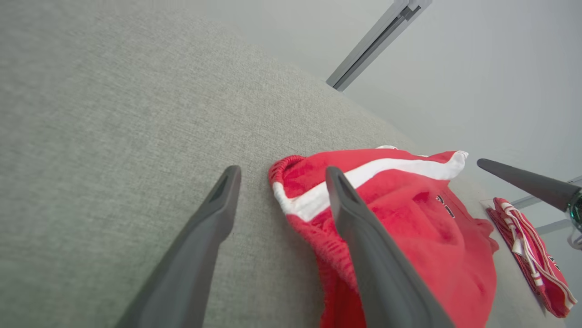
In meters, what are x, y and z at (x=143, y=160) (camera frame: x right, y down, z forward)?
(-0.078, 0.001, 0.118)

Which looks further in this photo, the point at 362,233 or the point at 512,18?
the point at 512,18

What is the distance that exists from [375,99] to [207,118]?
0.618 m

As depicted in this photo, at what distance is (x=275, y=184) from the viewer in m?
0.139

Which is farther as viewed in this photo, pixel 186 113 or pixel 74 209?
pixel 186 113

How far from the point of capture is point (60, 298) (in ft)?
0.249

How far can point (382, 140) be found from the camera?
0.293m

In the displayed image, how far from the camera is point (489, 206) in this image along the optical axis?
41.3 centimetres

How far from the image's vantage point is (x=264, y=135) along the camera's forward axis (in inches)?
6.94

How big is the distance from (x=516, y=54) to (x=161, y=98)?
0.792 m

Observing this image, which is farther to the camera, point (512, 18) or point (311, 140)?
point (512, 18)

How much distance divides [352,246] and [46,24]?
0.216 metres

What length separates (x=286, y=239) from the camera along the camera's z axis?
13.6cm

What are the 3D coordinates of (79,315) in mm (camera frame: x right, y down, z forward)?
(-76, 58, 76)

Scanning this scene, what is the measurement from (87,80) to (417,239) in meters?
0.220

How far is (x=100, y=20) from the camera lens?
6.17 inches

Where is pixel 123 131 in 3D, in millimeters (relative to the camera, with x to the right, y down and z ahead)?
(-91, -14, 121)

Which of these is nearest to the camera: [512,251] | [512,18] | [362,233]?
[362,233]

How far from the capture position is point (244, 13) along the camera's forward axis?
516 mm

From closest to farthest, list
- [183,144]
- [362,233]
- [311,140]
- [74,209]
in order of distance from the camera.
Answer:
1. [362,233]
2. [74,209]
3. [183,144]
4. [311,140]

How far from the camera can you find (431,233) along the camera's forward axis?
15.4 centimetres

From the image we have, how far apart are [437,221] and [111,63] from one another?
0.860 feet

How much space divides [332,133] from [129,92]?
17.4cm
